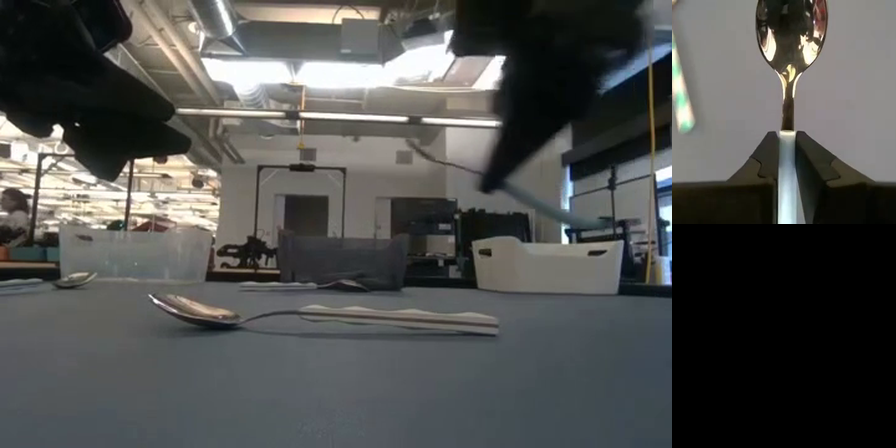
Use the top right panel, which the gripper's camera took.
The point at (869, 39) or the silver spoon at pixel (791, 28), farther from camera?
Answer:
The point at (869, 39).
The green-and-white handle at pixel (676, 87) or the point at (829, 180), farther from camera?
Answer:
The green-and-white handle at pixel (676, 87).
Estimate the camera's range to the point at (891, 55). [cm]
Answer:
About 23.9 cm.
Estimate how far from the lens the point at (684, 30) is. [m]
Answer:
About 0.209 m.
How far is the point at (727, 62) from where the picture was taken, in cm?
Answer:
About 21.1 cm.
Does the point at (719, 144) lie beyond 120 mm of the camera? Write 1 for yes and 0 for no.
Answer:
1
